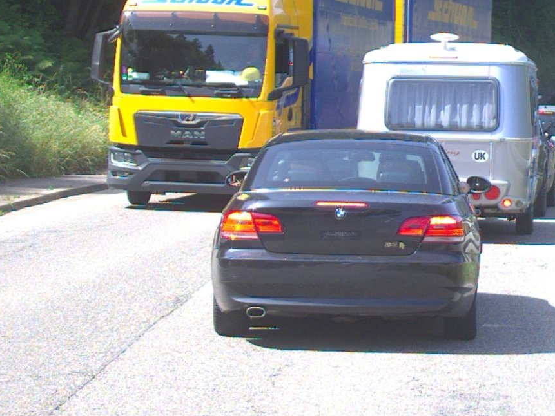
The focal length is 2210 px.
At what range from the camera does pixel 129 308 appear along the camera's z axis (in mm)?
16429

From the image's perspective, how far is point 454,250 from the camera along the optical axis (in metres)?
13.6

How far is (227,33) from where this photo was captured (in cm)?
2957

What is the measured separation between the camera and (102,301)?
55.8 ft

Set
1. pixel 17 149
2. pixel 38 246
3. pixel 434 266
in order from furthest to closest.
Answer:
pixel 17 149, pixel 38 246, pixel 434 266

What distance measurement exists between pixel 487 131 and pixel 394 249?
10.6 meters

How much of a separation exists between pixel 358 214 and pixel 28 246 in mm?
9552

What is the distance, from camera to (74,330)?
14899 mm

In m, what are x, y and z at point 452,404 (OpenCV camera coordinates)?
(0.91, 1.02, 11.54)

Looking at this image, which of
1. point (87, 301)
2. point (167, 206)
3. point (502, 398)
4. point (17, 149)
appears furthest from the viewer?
point (17, 149)

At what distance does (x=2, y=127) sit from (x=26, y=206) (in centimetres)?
437

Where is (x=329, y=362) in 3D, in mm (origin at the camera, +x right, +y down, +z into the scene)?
(313, 917, 13190)

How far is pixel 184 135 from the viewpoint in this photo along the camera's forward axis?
29680 millimetres

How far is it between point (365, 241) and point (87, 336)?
200 cm

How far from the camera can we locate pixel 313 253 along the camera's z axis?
13.6 m

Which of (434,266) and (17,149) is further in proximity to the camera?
(17,149)

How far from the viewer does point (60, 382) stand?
1216cm

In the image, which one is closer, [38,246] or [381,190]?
[381,190]

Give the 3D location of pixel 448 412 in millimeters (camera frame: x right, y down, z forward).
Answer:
(865, 1025, 11132)

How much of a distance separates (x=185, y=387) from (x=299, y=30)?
58.9ft

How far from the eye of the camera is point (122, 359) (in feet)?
43.9

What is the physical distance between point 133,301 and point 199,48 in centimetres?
1424
